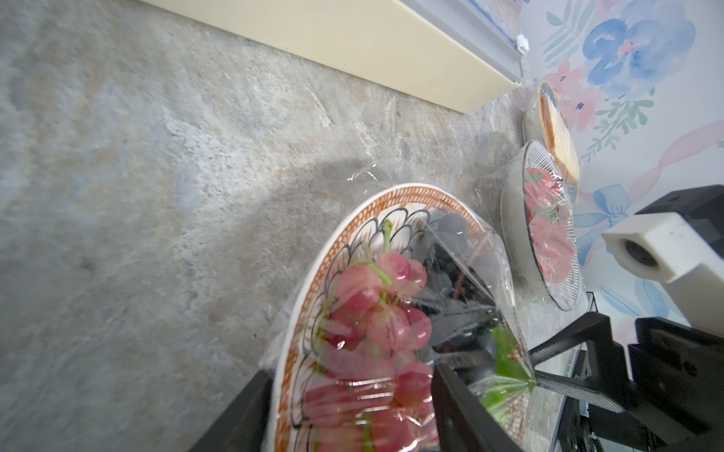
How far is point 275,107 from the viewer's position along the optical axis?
13.6 centimetres

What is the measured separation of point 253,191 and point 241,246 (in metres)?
0.025

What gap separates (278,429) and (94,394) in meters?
0.062

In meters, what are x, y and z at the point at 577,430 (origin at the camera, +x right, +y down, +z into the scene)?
(0.297, 0.251, 0.338)

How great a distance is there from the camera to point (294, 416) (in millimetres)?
86

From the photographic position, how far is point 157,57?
10.5 centimetres

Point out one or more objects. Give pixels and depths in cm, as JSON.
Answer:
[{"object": "strawberry dish", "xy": [511, 227], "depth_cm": 27.7}]

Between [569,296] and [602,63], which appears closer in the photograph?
[569,296]

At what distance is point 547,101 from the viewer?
41.0cm

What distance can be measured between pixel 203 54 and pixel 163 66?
0.76 inches

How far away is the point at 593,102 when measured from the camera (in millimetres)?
518

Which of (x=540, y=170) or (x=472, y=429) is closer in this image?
(x=472, y=429)

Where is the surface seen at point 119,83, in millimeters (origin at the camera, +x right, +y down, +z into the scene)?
(-90, -52, 96)

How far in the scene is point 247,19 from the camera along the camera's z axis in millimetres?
120

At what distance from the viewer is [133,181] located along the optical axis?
94 millimetres

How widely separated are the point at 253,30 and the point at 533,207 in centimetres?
28.8

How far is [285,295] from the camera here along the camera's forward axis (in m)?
0.124

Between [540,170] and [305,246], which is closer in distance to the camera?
[305,246]
